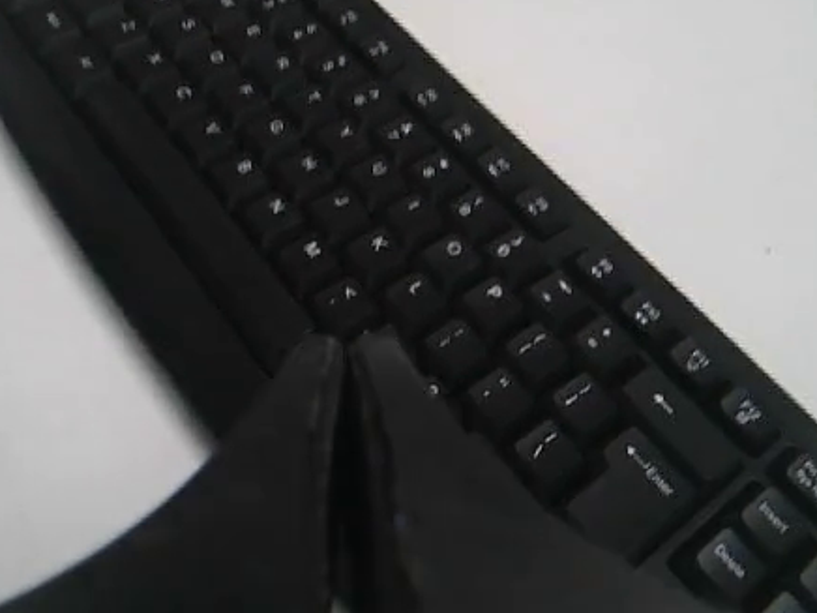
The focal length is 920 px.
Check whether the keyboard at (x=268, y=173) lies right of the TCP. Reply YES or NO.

NO.

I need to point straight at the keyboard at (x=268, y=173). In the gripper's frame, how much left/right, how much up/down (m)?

It's 0.020 meters left and 0.027 meters down.

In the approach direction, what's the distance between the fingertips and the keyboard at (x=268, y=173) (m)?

Estimated 0.185 meters.

